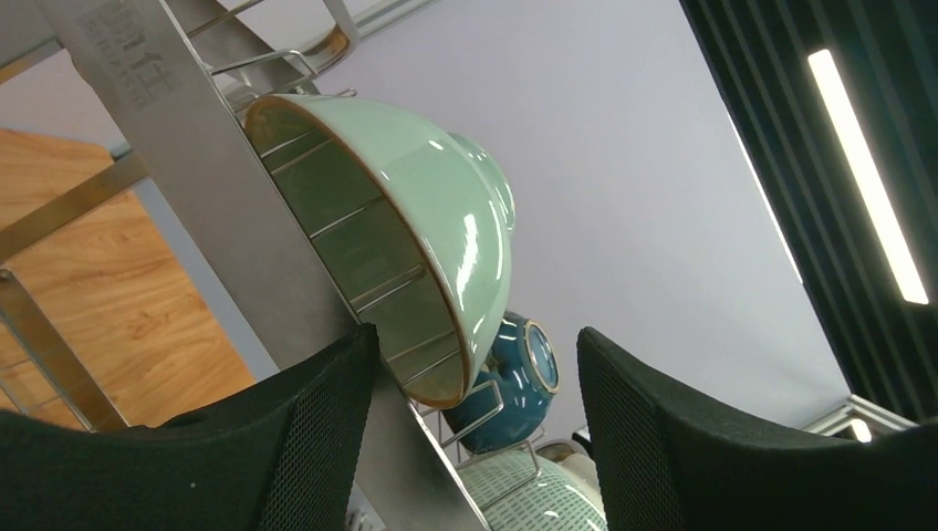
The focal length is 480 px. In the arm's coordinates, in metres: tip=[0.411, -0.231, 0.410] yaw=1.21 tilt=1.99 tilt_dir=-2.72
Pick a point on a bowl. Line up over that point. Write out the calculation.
Bowl: at (395, 193)
Going straight down, the gripper lands at: (475, 329)
Offset right in the image ≈ -0.042 m
Offset up in the image ≈ -0.032 m (measured parallel to the ground, though from here the point appears above the landing spot)
Image right, in the arm's axes = (cos(yaw), sin(yaw)) = (cos(1.21), sin(1.21)) = (0.353, 0.936)
Image up, in the arm's axes = (-sin(yaw), cos(yaw)) = (-0.936, 0.353)
Move = offset right × image right + offset up × image up = -0.042 × (0.353, 0.936) + (-0.032) × (-0.936, 0.353) = (0.015, -0.051) m
New position = tip + move = (0.411, -0.231) + (0.015, -0.051) = (0.426, -0.282) m
Length of the move = √(0.015² + (-0.051)²) = 0.053 m
Lined up before the move (within 0.02 m)? 0.053 ≥ 0.02, so no
